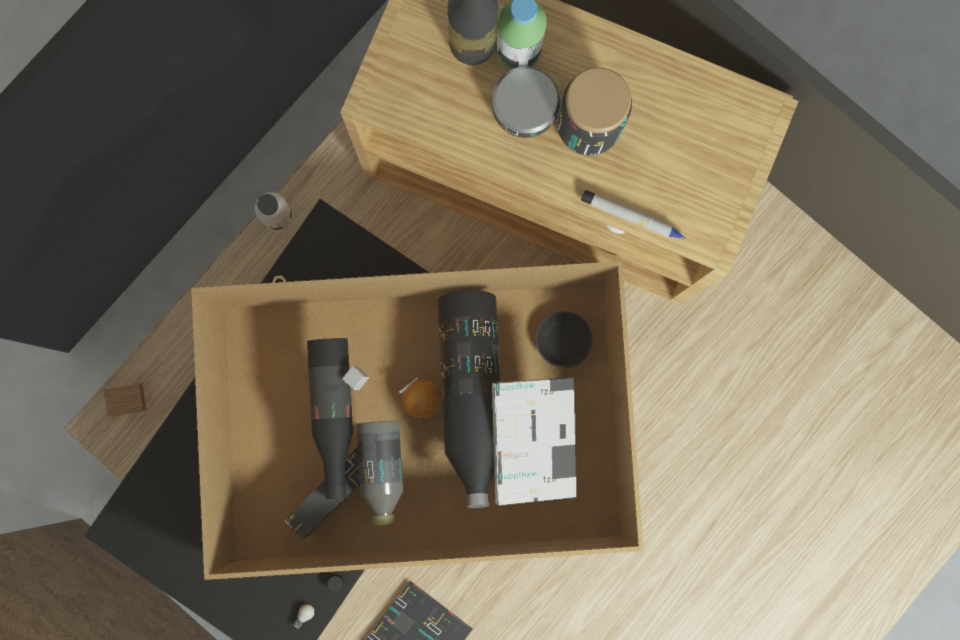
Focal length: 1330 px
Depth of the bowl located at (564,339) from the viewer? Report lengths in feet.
approx. 6.8 feet

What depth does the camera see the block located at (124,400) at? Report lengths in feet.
approx. 6.7 feet

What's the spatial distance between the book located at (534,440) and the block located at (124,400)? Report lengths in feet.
approx. 2.1 feet

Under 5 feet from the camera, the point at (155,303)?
nope

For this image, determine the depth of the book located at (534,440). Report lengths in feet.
approx. 6.2 feet

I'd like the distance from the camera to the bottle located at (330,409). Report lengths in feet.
approx. 6.3 feet

